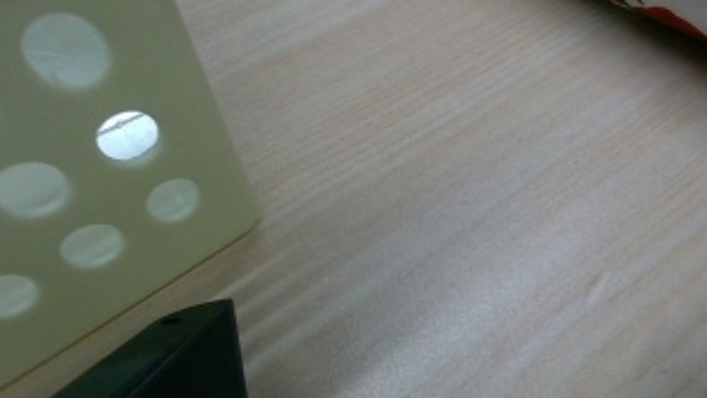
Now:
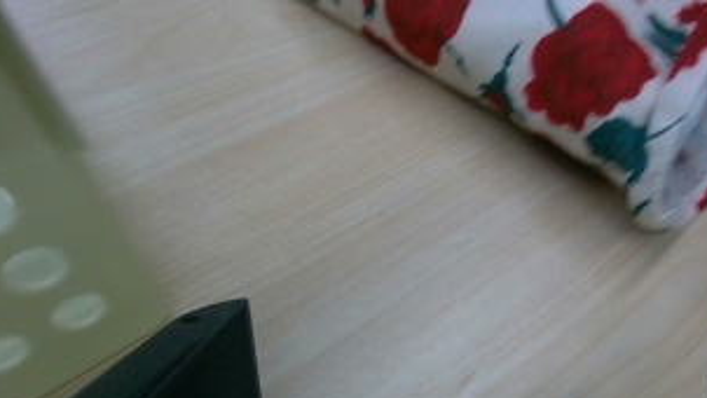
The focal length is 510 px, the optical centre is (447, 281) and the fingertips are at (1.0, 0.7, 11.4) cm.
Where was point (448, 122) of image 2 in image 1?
[540, 10]
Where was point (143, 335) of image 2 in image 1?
[233, 241]
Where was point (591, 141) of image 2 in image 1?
out of view
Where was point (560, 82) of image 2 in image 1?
out of view
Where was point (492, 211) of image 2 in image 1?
[601, 103]
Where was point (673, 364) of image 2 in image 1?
out of view
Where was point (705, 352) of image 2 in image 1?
out of view
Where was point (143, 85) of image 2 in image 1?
out of view
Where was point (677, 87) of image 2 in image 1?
out of view
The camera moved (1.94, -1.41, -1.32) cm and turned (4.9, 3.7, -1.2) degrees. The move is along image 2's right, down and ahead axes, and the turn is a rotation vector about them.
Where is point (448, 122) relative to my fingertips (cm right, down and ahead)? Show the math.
Same point in image 1: (540, 10)
Lens distortion: small
Without the rotation = (540, 10) rotated by (-4.9, -3.7, 1.2) degrees = (508, 67)
Parallax in x = 508 - 448 = 60 px
Pixels from centre = 508 - 447 = 61 px
Depth = (focal length * move right - pixels from centre * move ahead) / parallax = (510 * 1.94 - 61 * (-1.32)) / 60 = (989.4 - (-80.52)) / 60 = 1069.92 / 60 = 17.8 cm
Right of the camera = (x - centre x) * depth / focal length = (448 - 447) * 17.8 / 510 = 0.0 cm
Down from the camera = (y - centre y) * depth / focal length = (122 - 281) * 17.8 / 510 = -5.5 cm
From the fingertips = (right, down, depth) - fingertips = (0.0, -5.5, 17.8) - (1.0, 0.7, 11.4) = (-1.0, -6.2, 6.4) cm
Would closing now pinch that exact spot? no
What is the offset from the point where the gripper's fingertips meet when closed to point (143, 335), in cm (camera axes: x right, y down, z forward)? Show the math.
Same point in image 1: (233, 241)
Lens distortion: small
Without the rotation = (233, 241) rotated by (-4.9, -3.7, 1.2) degrees = (194, 279)
Parallax in y = 279 - 335 = -56 px
Pixels from centre = 279 - 281 = -2 px
Depth = (focal length * move down - pixels from centre * move ahead) / parallax = (510 * (-1.41) - (-2) * (-1.32)) / (-56) = (-719.1 - 2.64) / (-56) = -721.74 / (-56) = 12.9 cm
Right of the camera = (x - centre x) * depth / focal length = (143 - 447) * 12.9 / 510 = -7.7 cm
Down from the camera = (y - centre y) * depth / focal length = (335 - 281) * 12.9 / 510 = 1.4 cm
From the fingertips = (right, down, depth) - fingertips = (-7.7, 1.4, 12.9) - (1.0, 0.7, 11.4) = (-8.7, 0.7, 1.5) cm
Would closing now pinch that exact spot? no
